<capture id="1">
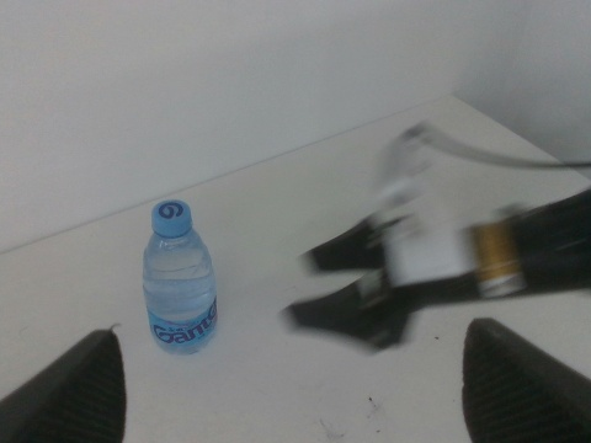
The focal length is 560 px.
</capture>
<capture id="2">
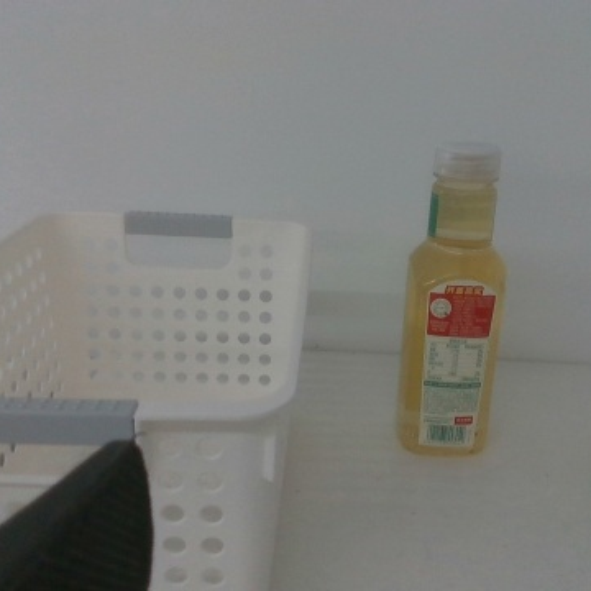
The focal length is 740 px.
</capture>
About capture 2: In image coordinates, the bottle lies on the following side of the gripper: right.
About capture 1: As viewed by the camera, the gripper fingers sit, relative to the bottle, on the right.
